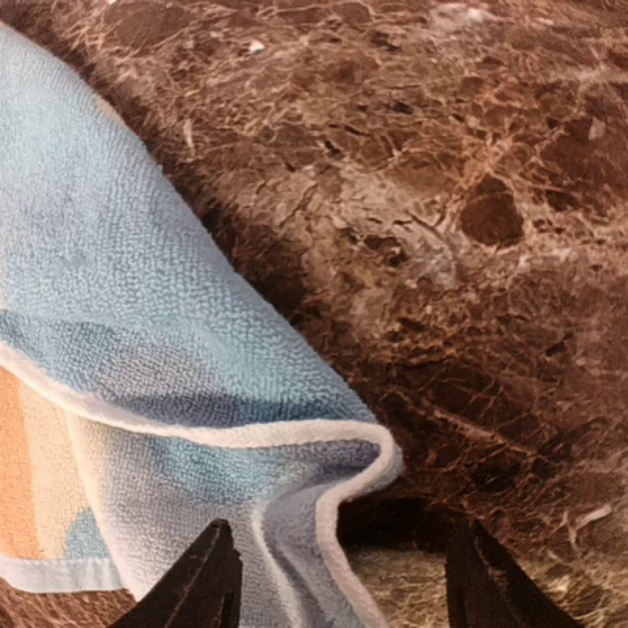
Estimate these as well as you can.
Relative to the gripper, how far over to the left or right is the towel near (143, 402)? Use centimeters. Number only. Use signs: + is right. -5.2
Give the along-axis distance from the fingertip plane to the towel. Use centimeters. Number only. 2.4
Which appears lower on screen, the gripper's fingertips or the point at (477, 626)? the point at (477, 626)
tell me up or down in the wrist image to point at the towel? up
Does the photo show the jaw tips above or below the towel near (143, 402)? below
